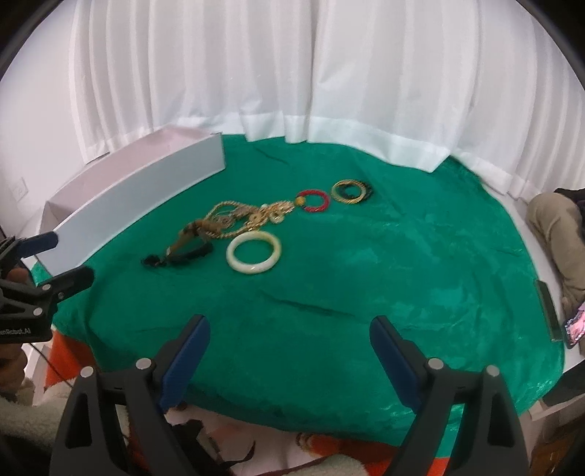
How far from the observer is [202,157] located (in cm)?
45.1

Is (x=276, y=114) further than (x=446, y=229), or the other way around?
(x=276, y=114)

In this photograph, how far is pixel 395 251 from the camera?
0.329 meters

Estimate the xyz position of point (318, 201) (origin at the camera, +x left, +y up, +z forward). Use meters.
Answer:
(-0.054, 0.096, 0.419)

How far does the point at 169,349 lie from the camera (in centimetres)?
7.6

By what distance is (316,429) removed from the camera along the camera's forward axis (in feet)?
0.603

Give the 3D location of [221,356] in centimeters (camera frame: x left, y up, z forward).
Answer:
(7.5, -11.4, 22.0)

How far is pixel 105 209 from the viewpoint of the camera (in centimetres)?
31.2

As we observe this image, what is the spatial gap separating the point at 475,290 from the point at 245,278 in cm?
36.2

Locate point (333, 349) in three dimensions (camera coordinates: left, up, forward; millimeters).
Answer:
(-48, -107, 227)

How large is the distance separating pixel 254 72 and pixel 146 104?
1.612ft

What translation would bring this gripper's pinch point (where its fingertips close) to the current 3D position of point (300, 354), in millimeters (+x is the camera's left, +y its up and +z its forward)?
(-10, -73, 95)

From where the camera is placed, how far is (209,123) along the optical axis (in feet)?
2.235

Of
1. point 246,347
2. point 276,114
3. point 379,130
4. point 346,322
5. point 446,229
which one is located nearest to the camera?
point 246,347

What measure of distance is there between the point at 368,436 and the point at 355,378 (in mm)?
78

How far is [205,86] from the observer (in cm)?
58.1

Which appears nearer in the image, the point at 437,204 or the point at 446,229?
the point at 446,229

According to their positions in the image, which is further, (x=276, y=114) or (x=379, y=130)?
(x=276, y=114)

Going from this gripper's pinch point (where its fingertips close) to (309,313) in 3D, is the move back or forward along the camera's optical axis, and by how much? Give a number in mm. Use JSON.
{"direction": "forward", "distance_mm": 130}

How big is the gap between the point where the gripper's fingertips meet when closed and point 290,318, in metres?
0.132

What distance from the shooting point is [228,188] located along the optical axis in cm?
45.9

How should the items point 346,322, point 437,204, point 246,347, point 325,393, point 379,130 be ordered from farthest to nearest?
point 379,130
point 437,204
point 346,322
point 246,347
point 325,393

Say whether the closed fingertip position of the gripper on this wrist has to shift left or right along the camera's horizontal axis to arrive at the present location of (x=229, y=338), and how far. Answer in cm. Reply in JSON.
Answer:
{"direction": "left", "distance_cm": 7.0}

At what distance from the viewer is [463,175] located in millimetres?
562

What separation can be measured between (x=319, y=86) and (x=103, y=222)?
634 mm

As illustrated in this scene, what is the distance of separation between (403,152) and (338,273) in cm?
47.8

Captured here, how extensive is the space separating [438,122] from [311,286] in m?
0.598
